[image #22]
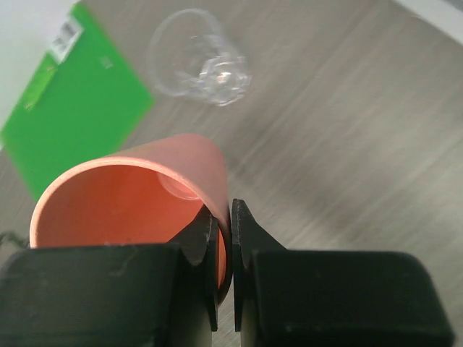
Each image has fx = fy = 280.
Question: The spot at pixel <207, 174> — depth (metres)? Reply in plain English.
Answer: 0.139 m or so.

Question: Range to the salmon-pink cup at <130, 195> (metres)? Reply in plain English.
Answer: About 0.185 m from the camera.

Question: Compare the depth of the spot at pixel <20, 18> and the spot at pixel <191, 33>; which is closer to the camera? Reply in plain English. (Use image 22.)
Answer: The spot at pixel <191, 33> is closer.

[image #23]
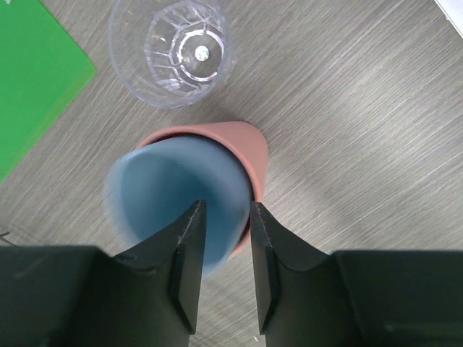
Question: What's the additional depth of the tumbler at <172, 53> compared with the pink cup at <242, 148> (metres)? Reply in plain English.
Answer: It's 0.103 m deeper.

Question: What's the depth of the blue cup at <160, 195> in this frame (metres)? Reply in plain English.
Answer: That's 0.165 m.

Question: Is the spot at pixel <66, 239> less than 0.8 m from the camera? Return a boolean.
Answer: True

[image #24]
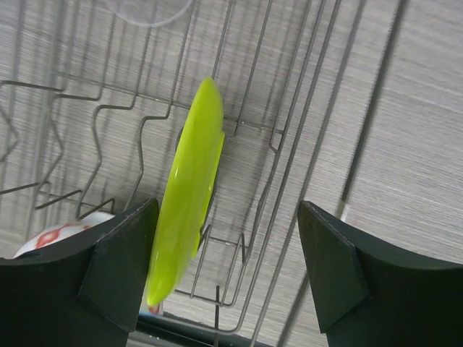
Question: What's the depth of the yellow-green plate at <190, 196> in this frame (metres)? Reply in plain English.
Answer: It's 0.131 m away.

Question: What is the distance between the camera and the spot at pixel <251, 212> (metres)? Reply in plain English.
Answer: It's 0.275 m away.

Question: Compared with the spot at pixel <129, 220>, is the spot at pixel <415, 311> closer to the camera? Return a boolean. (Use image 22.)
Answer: True

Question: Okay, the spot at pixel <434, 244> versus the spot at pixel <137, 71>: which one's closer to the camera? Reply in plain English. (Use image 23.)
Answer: The spot at pixel <137, 71>.

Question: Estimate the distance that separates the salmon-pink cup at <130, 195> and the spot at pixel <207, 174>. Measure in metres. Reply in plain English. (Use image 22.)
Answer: My estimate is 0.072 m.

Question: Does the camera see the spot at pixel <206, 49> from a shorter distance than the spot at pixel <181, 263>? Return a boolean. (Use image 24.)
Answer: False

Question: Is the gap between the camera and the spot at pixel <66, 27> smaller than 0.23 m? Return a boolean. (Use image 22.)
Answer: False

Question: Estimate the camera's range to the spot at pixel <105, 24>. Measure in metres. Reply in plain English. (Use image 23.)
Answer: It's roughly 0.272 m from the lens.

